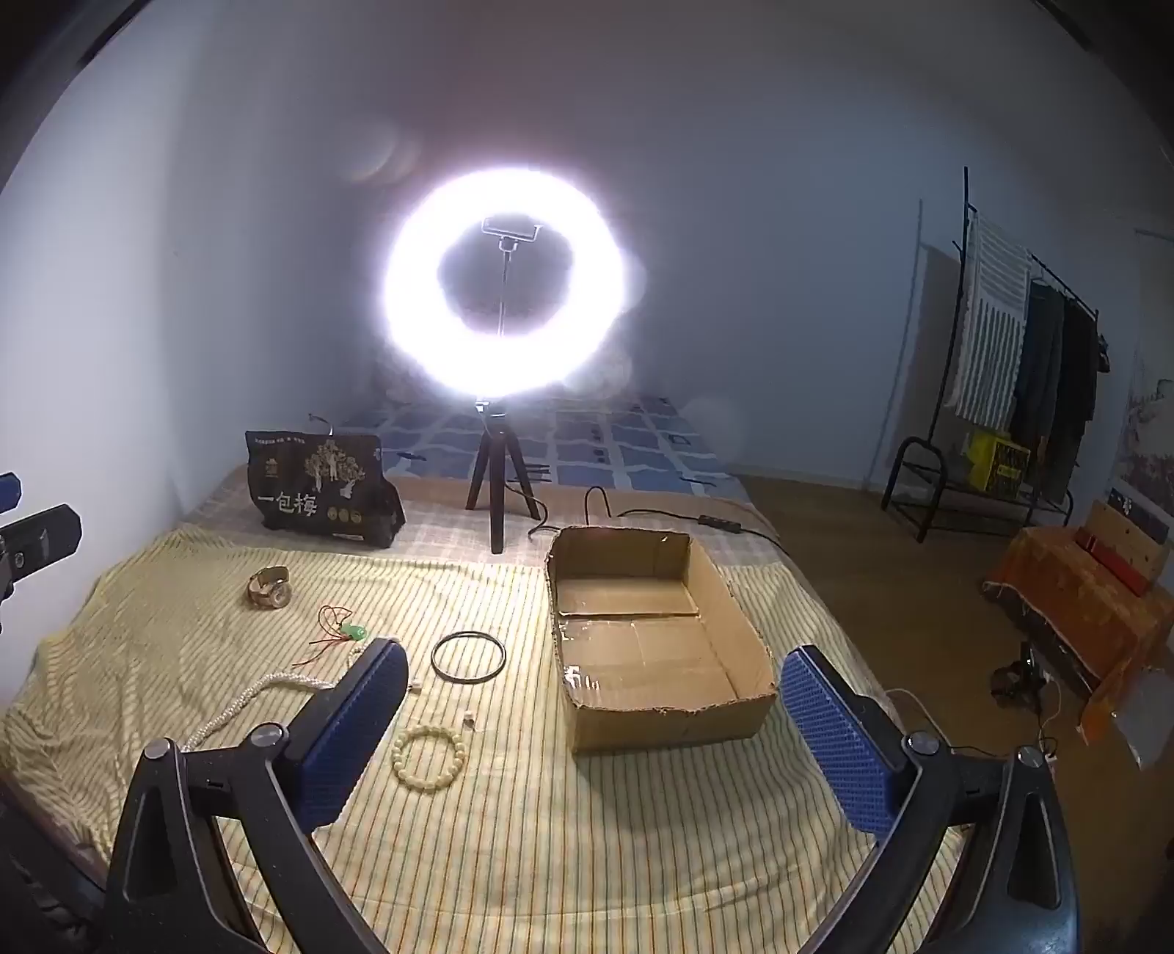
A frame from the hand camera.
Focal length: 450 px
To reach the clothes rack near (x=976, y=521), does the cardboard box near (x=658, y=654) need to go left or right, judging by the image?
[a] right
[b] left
a
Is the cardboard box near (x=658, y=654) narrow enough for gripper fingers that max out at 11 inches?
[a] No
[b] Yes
b
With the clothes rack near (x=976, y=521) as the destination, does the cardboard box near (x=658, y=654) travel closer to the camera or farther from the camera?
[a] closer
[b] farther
b
